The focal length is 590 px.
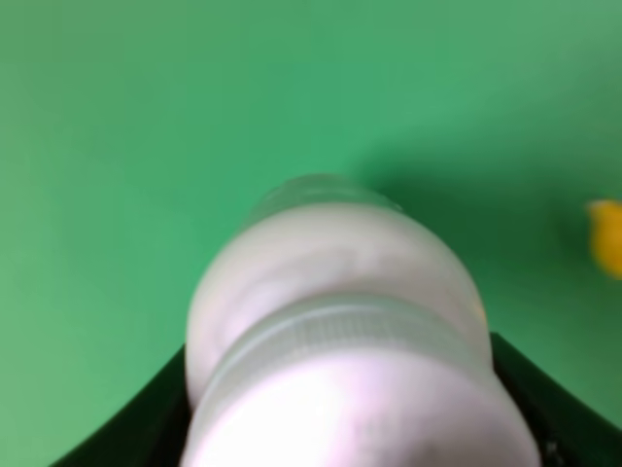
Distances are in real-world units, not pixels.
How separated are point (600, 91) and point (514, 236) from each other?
91 mm

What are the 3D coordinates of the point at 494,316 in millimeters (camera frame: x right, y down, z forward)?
(105, 49, 339)

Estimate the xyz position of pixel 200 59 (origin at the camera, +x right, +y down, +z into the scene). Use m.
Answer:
(-0.056, -0.088, 0.306)

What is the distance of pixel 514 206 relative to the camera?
331mm

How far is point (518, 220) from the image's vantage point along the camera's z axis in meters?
0.33

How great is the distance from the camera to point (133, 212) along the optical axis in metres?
0.31

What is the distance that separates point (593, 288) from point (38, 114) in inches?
12.47

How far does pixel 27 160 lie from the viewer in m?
0.31

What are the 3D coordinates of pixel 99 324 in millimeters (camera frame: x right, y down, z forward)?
(-113, 51, 319)

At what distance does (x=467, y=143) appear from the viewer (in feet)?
1.06

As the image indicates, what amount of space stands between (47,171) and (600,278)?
0.31 m

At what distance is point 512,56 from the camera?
319 mm

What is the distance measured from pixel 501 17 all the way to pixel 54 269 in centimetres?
27.1

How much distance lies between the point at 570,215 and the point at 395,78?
12.6 cm

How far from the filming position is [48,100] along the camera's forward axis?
0.993ft

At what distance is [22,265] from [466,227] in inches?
9.42

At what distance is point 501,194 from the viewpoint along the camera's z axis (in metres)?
0.33

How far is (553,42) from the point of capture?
0.32 meters
